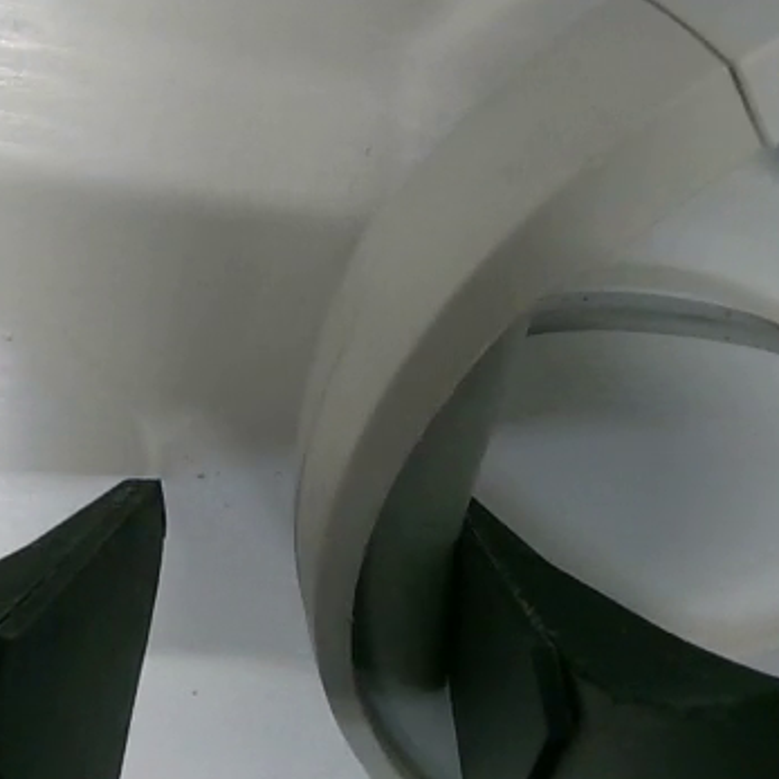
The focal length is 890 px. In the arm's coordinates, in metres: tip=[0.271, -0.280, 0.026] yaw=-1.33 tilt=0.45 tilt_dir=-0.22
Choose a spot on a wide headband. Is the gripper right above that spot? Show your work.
Wide headband: pixel (396, 310)
Spot straight below the gripper: (291, 506)
Offset right in the picture ≈ 0.007 m
Offset up in the picture ≈ 0.047 m
Picture right, in the arm's axes = (cos(yaw), sin(yaw)) = (cos(-1.33), sin(-1.33)) = (0.238, -0.971)
Picture up, in the arm's axes = (-sin(yaw), cos(yaw)) = (0.971, 0.238)
Move = offset right · picture right + offset up · picture up = 0.007 · (0.238, -0.971) + 0.047 · (0.971, 0.238) = (0.047, 0.004) m
New position = tip + move = (0.271, -0.280) + (0.047, 0.004) = (0.318, -0.276) m
Distance to move = √(0.047² + 0.004²) = 0.047 m
Lined up (within 0.02 m)? 0.047 ≥ 0.02, so no
